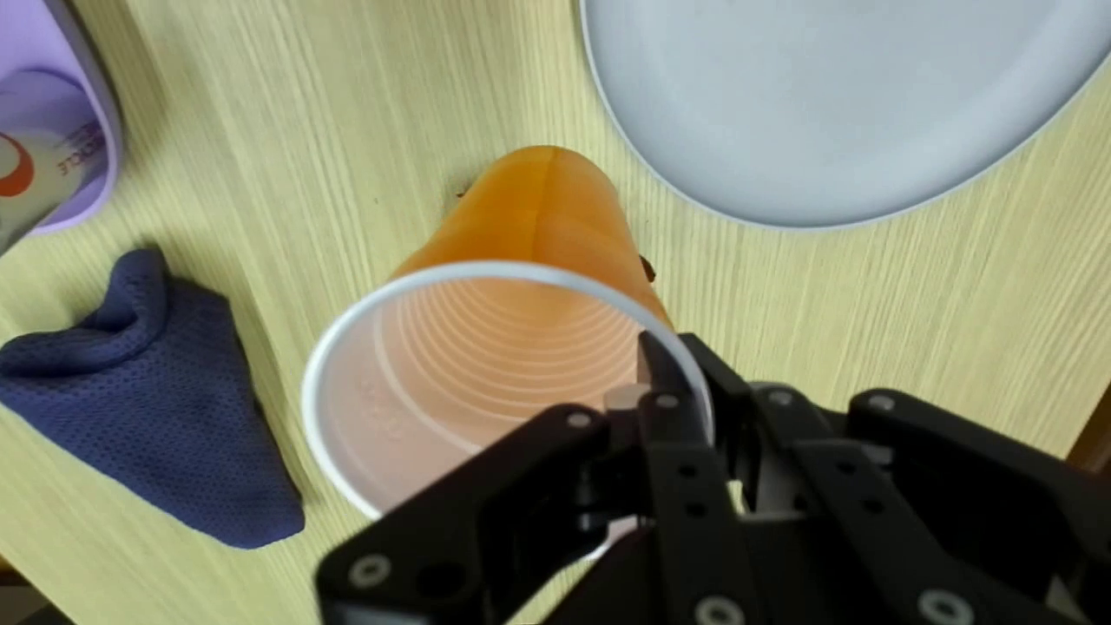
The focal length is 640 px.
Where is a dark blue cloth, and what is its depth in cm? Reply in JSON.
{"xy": [166, 408], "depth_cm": 38.8}
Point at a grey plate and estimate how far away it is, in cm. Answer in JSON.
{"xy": [851, 104], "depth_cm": 32.9}
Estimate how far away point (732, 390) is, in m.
0.14
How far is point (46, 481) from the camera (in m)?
0.51
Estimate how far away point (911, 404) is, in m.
0.12
